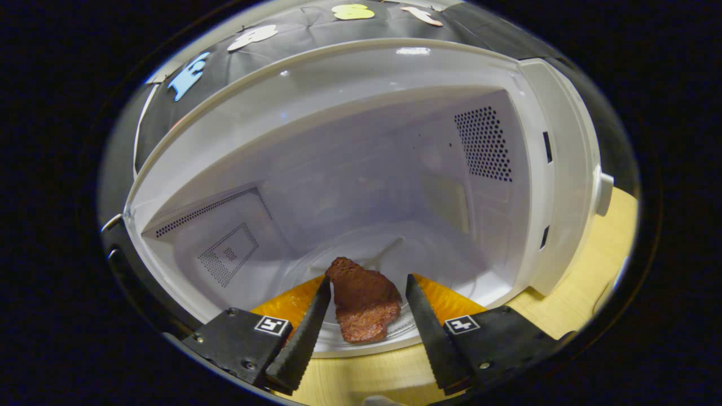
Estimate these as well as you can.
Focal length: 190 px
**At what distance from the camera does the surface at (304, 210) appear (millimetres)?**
The depth is 334 mm.

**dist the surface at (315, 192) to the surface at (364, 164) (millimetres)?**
Best guess: 104 mm.

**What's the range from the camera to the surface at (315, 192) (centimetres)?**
31.9 cm or so.

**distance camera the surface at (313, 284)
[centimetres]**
12.1 cm.

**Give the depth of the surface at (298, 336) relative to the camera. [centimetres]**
Around 5.8 cm.

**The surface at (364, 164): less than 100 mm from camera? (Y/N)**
N

